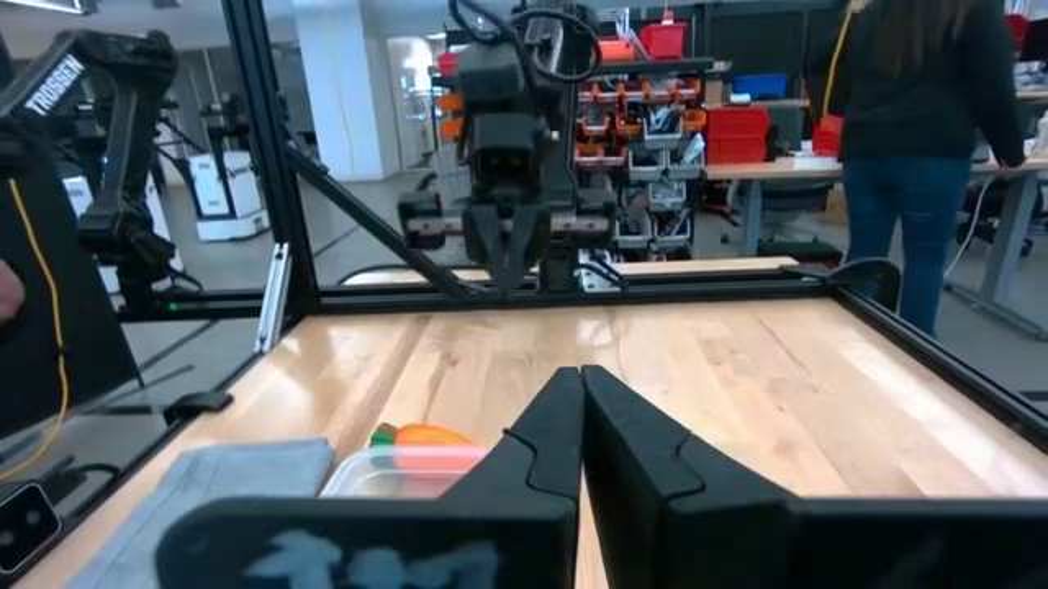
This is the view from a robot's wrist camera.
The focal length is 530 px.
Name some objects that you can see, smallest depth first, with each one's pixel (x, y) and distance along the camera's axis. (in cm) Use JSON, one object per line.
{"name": "clear plastic container", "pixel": [392, 472], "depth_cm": 36.6}
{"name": "gray cloth", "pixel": [295, 468], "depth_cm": 40.9}
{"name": "wooden workbench", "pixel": [806, 395], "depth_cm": 48.7}
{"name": "orange storage bin", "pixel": [611, 49], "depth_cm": 202.5}
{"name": "gray storage bin", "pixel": [675, 170], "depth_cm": 202.9}
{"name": "gray storage bin", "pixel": [660, 141], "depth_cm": 203.5}
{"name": "red storage bin", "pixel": [665, 40], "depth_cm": 204.0}
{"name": "orange storage bin", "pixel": [627, 126], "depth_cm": 206.0}
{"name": "orange storage bin", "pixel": [693, 120], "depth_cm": 207.1}
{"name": "gray storage bin", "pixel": [636, 172], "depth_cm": 208.2}
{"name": "gray storage bin", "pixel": [659, 202], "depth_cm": 215.3}
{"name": "red storage bin", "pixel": [736, 121], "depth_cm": 219.5}
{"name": "red storage bin", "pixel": [739, 149], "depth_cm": 223.2}
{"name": "gray storage bin", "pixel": [680, 239], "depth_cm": 223.3}
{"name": "blue storage bin", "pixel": [767, 85], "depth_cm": 346.9}

